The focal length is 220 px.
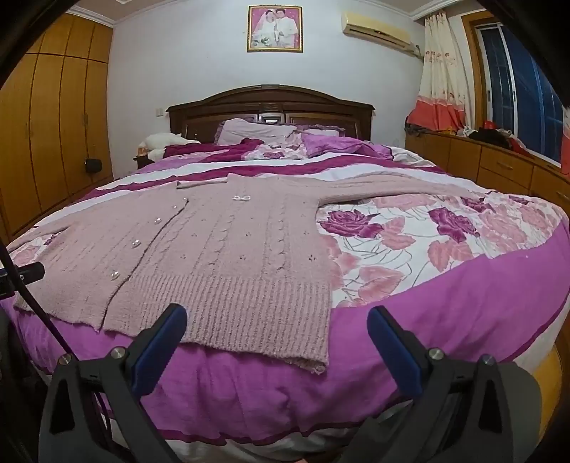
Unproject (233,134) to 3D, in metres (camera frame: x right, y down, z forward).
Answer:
(-0.367, -0.975, 1.761)

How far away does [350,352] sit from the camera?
0.139 m

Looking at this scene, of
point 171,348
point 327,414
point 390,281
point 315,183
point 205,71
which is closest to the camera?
point 171,348

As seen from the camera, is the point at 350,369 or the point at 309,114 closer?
the point at 350,369

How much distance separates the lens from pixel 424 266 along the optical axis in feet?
0.617

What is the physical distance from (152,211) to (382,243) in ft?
1.242

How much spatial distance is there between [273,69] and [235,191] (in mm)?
2009

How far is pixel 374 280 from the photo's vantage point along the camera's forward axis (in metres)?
0.198

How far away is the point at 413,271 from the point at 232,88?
2274 millimetres

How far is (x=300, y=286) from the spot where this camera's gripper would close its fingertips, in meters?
0.062

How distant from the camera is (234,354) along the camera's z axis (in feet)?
0.461

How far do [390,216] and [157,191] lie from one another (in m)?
0.532

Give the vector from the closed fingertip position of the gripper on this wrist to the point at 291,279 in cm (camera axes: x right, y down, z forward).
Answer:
(1.4, -0.5, 6.6)

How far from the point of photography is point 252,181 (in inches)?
20.14

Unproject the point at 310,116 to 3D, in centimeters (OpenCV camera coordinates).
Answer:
(35.1, -123.5, 183.9)

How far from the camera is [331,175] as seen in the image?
1.766ft

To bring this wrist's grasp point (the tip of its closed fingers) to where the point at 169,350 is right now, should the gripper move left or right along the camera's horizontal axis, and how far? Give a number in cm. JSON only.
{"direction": "left", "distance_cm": 4.8}

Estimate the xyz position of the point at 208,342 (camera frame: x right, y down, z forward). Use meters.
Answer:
(-0.048, 0.072, 0.143)

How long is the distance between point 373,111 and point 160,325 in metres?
2.531

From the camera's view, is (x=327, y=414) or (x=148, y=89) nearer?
(x=327, y=414)

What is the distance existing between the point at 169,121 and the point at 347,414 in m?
2.531

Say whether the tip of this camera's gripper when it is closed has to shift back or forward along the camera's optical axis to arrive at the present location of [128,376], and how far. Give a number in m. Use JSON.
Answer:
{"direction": "back", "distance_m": 0.078}

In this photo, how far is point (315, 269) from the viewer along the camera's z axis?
0.206 metres

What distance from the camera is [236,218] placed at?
1.018 ft

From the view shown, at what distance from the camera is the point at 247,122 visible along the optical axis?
1794 millimetres

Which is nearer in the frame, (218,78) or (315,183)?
(315,183)

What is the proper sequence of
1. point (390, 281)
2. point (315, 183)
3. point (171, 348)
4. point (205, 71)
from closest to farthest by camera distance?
point (171, 348) → point (390, 281) → point (315, 183) → point (205, 71)
